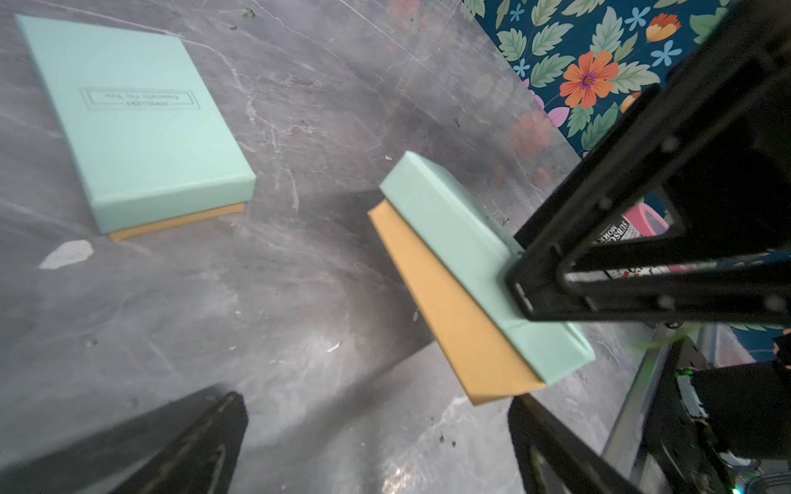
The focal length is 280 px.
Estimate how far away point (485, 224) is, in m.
0.093
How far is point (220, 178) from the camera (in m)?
0.107
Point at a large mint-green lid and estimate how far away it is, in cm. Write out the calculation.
Position in the image: (160, 161)
Edge pixels: (65, 134), (202, 80)
Size in pixels = √((202 − 65)² + (134 − 80)²) = 147 px
Physical size ≈ 5.3 cm
Depth = focal length × physical size ÷ size in pixels = 280 × 5.3 ÷ 147 = 10.1 cm
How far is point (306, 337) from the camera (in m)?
0.121
